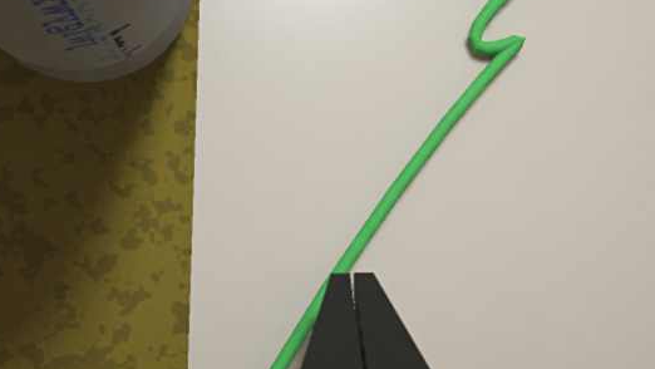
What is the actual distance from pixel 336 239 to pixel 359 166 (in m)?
0.02

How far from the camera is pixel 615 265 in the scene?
0.20 meters

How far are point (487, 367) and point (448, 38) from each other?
0.333 feet

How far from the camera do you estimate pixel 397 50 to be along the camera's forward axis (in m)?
0.19

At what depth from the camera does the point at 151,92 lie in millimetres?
182

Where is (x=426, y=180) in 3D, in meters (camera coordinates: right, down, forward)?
(0.030, -0.001, 0.193)

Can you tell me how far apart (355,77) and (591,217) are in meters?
0.09

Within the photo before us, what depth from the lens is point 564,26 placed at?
0.20 metres

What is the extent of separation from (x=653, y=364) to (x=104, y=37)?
7.39 inches

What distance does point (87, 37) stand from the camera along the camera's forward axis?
0.14m

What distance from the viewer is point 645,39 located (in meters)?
0.21

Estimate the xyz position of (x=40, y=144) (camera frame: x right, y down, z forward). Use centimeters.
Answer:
(-8.0, -1.1, 17.7)

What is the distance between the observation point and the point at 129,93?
18.2cm

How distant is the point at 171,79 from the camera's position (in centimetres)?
18.3

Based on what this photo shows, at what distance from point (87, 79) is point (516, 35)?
0.422 ft

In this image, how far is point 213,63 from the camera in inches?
7.29

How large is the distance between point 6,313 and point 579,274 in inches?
6.66

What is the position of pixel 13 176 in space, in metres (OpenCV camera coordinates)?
(-0.087, -0.002, 0.176)
